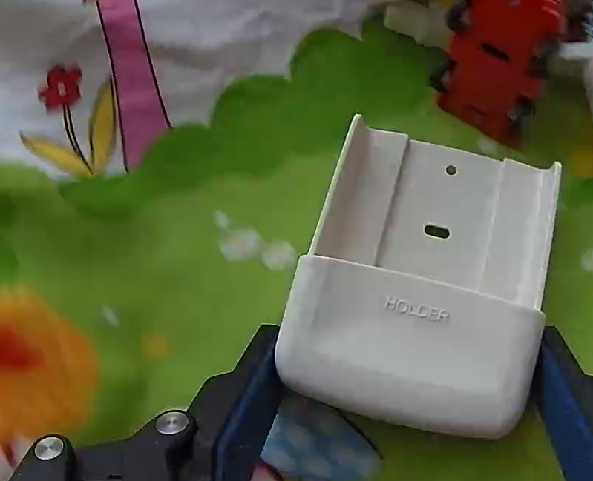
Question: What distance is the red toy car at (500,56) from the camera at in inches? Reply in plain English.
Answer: The red toy car at (500,56) is at a depth of 4.9 inches.

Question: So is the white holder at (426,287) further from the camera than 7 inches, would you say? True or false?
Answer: False.

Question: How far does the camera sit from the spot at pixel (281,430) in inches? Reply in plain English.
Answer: The distance between the lens and the spot at pixel (281,430) is 4.7 inches.

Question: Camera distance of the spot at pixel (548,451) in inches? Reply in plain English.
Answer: The spot at pixel (548,451) has a depth from the camera of 3.9 inches.

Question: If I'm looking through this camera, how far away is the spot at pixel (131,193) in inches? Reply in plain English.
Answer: The z-distance from the camera to the spot at pixel (131,193) is 5.6 inches.

